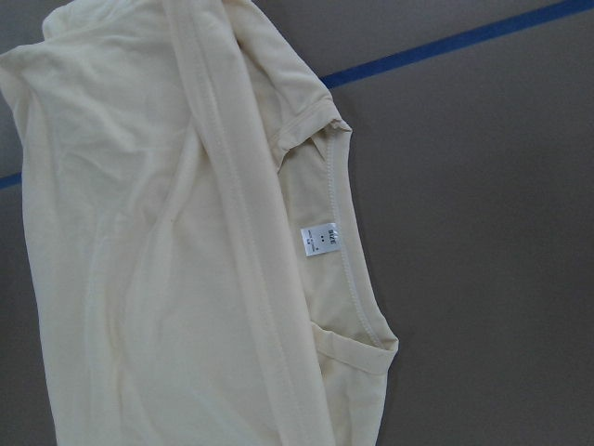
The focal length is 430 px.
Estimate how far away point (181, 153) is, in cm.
34.4
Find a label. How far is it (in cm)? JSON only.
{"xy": [320, 239], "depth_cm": 31.3}
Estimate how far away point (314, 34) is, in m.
0.315
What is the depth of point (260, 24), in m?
0.322
